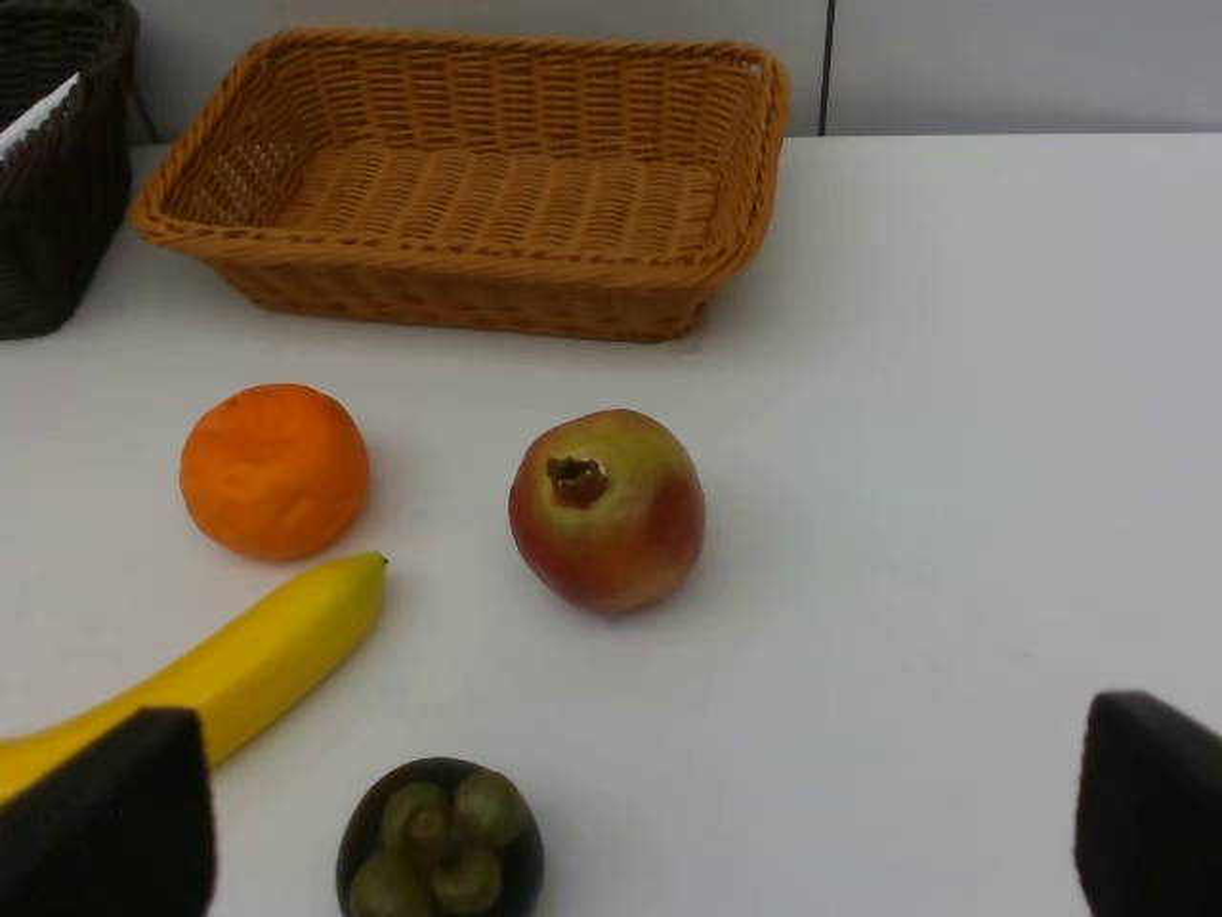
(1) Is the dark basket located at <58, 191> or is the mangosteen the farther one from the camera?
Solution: dark basket
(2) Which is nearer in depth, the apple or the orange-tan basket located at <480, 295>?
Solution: apple
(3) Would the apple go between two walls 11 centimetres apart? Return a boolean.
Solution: True
